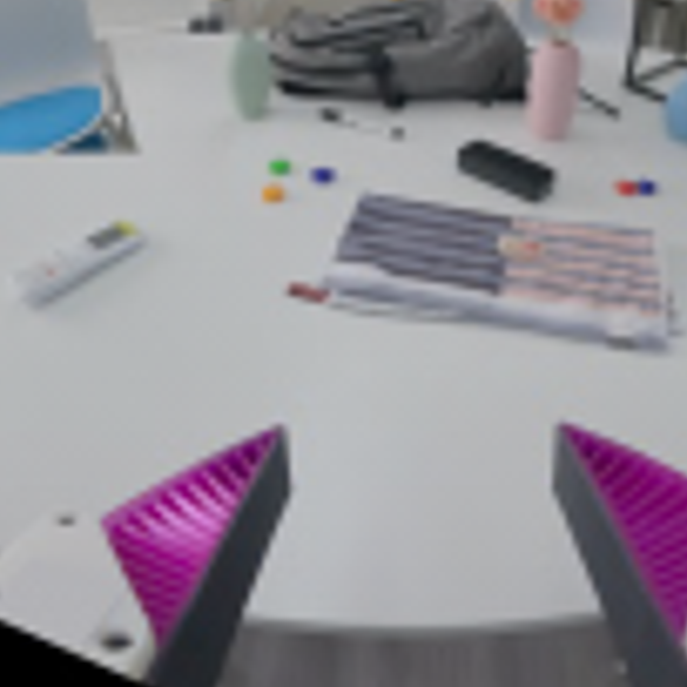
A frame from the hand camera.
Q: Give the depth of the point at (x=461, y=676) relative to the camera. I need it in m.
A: Approximately 0.991 metres.
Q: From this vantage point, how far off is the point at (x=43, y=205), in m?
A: The point at (x=43, y=205) sits about 0.712 metres away.
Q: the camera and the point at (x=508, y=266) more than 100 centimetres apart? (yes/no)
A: No
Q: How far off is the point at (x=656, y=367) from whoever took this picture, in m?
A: It's roughly 0.491 metres from the lens.
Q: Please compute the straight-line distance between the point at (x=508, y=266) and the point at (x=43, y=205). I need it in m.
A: Just about 0.602 metres.
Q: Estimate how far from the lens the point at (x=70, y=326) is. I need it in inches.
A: Around 21.7 inches.
